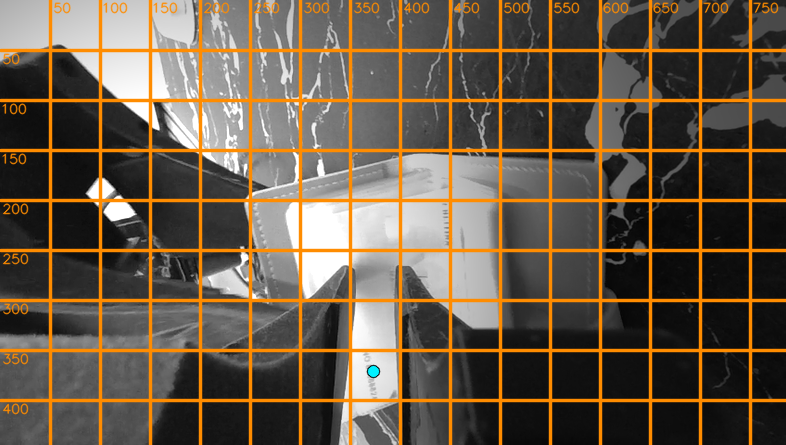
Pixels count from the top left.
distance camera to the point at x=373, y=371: 176mm.
